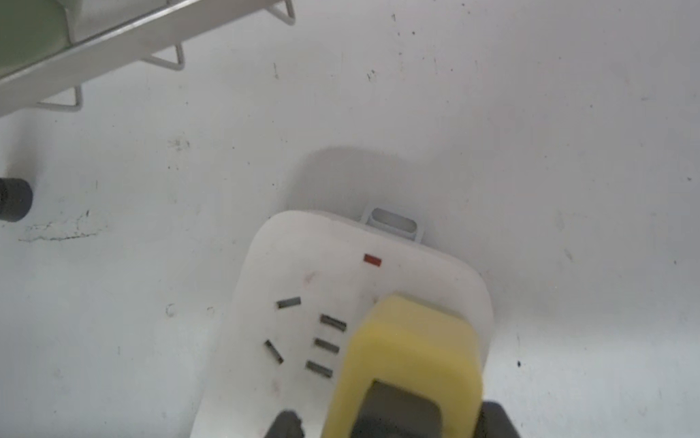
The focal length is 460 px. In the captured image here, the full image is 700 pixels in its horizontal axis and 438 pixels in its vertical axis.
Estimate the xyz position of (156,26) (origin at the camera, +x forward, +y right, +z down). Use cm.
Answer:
(9.7, -4.4, -4.1)

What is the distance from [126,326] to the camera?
6.64 inches

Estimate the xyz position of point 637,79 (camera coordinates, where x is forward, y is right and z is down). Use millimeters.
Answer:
(147, 93, -43)

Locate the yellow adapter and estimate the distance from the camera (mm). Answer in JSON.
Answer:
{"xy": [408, 359], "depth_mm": 87}

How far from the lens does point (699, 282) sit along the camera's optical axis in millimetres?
146

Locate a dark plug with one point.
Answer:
[394,430]

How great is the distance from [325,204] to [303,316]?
0.035m

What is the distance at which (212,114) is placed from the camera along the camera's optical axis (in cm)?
16.4

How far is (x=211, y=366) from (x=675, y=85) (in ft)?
0.577

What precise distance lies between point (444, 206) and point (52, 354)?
15.2cm

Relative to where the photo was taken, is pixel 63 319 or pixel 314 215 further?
pixel 63 319

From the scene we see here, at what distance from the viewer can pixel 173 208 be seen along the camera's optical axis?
0.166 m

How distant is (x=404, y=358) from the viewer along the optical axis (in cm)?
8.8

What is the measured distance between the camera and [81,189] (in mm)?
172

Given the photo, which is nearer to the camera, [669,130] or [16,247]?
[669,130]

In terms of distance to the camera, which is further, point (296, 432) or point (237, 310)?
point (237, 310)

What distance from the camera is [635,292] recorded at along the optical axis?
149 mm

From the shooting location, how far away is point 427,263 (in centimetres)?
14.5
